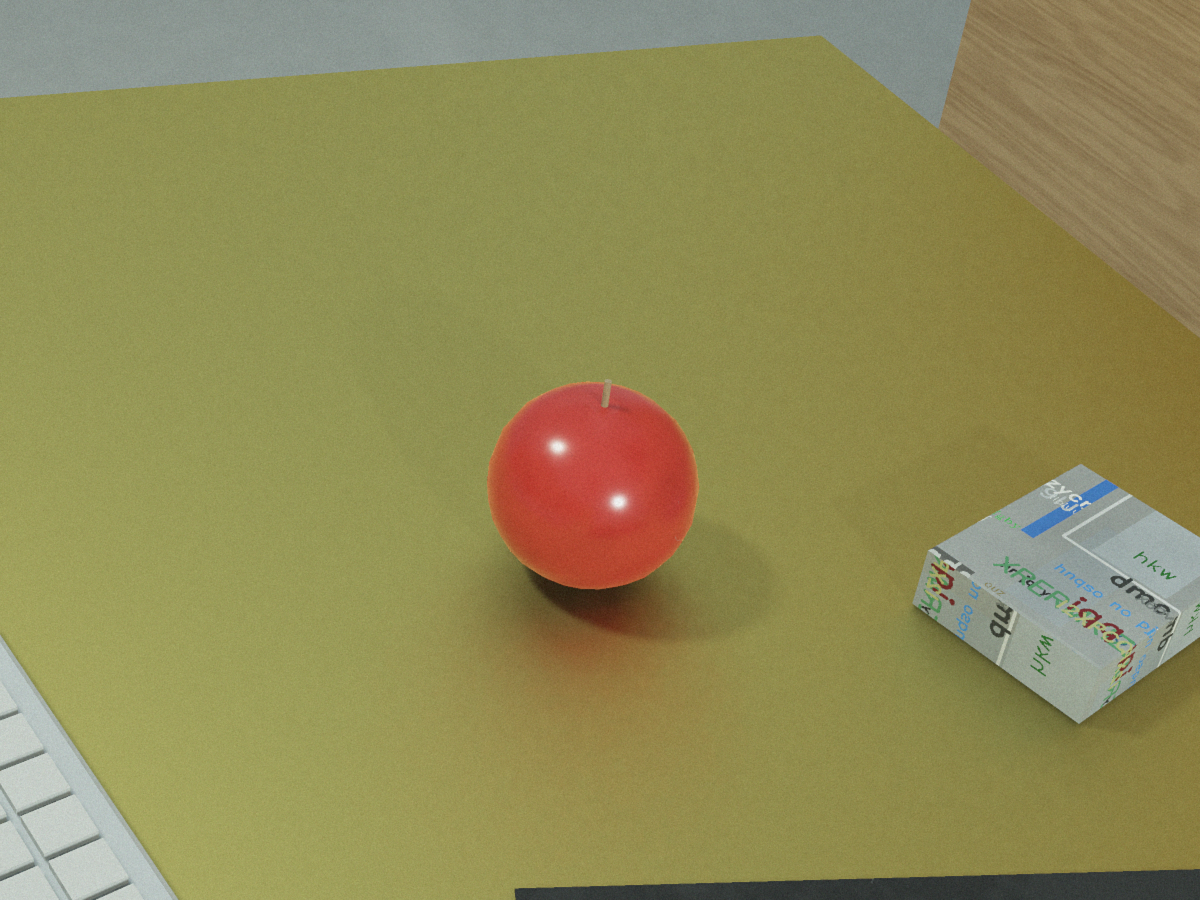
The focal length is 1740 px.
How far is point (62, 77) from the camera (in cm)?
274.6
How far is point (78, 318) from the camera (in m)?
0.727
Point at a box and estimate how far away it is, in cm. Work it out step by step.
Location: (1069, 590)
Endpoints: (984, 519), (1173, 655)
Apparent size = √((1173 - 984)² + (655 - 519)²) = 233 px
Actual size ≈ 8.2 cm
Distance = focal length · actual size / apparent size = 1740 · 8.2 / 233 = 61.2 cm
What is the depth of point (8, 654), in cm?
54.5
